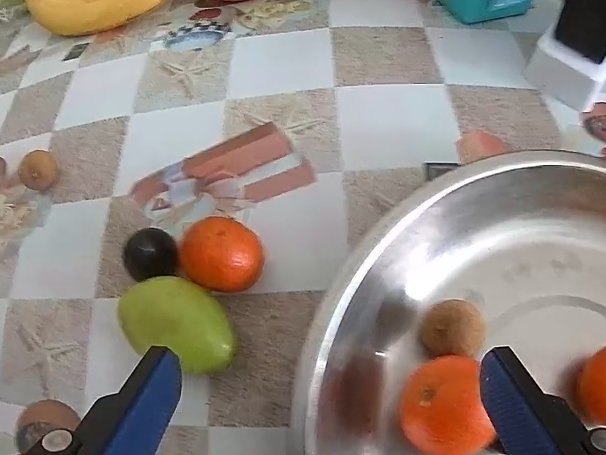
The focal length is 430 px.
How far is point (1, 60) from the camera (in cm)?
31.9
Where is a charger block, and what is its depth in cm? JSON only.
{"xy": [590, 11], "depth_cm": 18.7}
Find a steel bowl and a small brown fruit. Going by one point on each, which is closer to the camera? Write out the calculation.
Steel bowl: pixel (540, 189), depth ≈ 18.4 cm
Small brown fruit: pixel (452, 326), depth ≈ 16.1 cm
Comparison: 16.1 < 18.4
Closer to the camera: small brown fruit
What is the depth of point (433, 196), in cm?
17.5
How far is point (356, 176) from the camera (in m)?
0.219
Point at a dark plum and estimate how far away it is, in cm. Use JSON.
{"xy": [149, 252], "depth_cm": 18.5}
